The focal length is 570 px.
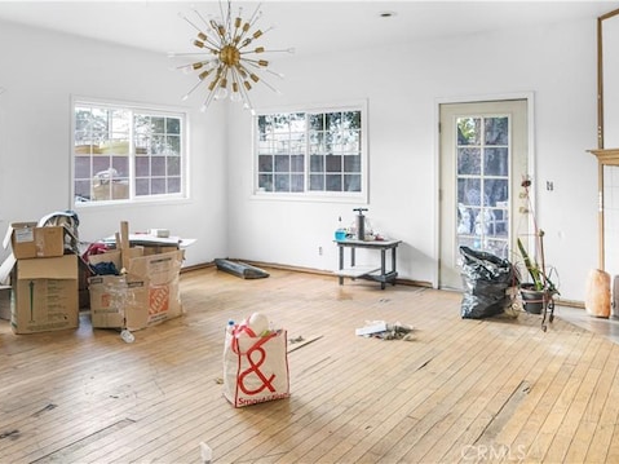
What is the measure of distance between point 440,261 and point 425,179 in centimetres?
94

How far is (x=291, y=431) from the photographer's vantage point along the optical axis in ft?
9.37

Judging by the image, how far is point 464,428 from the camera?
2.92m

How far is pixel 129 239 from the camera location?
5.37 metres

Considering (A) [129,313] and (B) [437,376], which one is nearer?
(B) [437,376]

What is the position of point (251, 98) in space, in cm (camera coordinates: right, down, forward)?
(-80, -182, 770)

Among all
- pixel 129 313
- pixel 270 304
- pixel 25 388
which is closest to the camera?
pixel 25 388

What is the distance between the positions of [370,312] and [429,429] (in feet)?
8.21

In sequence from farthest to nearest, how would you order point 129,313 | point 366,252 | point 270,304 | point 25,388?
point 366,252 > point 270,304 > point 129,313 > point 25,388

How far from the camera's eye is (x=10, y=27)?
5.35 meters

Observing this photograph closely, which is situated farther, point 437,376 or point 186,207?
point 186,207

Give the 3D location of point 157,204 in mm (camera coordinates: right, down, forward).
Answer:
(-1923, -342, 7031)

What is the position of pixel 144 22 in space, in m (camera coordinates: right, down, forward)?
(-1.62, -2.05, 5.45)

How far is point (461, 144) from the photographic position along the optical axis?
6.22 m

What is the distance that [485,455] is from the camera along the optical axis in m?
2.63

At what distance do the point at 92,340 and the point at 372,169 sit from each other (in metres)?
3.82

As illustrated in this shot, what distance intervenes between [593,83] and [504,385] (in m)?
3.32

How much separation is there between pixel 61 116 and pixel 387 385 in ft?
14.6

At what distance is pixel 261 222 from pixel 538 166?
359cm

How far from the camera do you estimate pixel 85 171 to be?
6287 millimetres

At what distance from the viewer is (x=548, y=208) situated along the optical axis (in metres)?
5.76

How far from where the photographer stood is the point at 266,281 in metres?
6.88

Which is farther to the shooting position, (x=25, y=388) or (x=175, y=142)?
(x=175, y=142)
